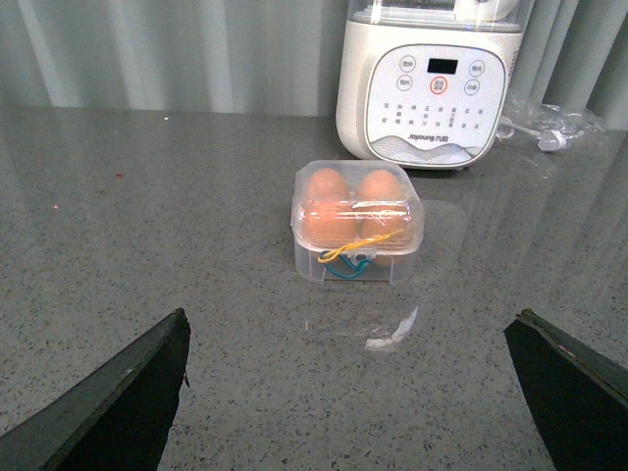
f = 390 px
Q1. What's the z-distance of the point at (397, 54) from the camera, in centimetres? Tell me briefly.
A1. 41.0 cm.

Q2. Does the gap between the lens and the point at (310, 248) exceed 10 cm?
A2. Yep.

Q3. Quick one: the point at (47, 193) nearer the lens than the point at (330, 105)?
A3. Yep.

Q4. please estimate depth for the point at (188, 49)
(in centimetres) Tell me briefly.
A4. It's 66.0 cm away.

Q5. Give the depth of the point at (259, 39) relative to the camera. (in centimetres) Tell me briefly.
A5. Close to 65.3 cm.

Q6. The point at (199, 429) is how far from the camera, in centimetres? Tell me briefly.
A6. It's 20.3 cm away.

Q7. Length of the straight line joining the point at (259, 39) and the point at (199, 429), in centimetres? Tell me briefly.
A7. Best guess: 62.7 cm.

